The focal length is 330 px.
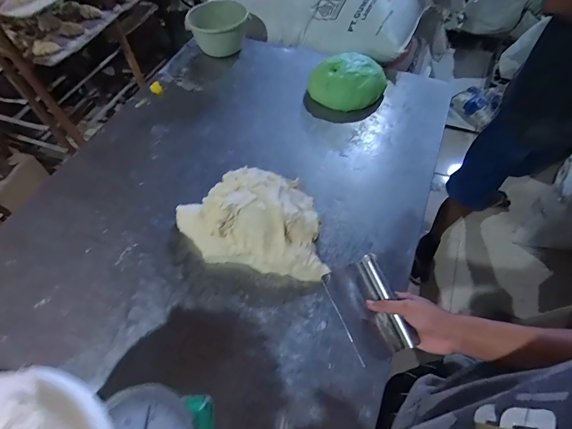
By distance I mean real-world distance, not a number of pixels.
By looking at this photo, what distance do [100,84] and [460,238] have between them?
2.31 m

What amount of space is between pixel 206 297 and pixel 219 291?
0.092 feet

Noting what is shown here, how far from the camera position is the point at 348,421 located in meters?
0.54

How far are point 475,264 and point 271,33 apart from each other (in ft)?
4.52

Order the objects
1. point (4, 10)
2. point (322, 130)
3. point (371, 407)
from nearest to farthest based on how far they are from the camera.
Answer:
point (371, 407) < point (322, 130) < point (4, 10)

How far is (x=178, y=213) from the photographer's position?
28.06 inches

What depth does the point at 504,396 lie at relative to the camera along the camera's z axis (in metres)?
0.30

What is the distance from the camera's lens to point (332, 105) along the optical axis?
926mm

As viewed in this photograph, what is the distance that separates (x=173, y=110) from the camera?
95.8cm

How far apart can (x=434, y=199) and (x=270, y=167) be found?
1.21 meters

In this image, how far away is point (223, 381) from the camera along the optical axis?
0.56 meters

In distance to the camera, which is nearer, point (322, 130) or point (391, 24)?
point (322, 130)

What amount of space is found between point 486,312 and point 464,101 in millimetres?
1267

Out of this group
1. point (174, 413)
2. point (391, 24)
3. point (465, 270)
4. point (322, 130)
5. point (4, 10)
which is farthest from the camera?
point (465, 270)

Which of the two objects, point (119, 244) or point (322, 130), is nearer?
point (119, 244)

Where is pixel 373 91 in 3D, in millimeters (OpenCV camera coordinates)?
(238, -336, 899)

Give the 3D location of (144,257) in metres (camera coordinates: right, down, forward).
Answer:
(-0.303, 0.091, 0.687)

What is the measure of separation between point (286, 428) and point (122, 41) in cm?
183.3

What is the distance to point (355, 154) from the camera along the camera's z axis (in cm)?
84.7

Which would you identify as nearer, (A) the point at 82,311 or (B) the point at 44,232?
(A) the point at 82,311

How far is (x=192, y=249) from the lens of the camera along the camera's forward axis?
69.6 cm

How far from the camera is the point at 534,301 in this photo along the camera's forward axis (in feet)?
4.77

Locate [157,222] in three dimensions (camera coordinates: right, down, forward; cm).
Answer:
(-29.3, 1.9, 73.3)
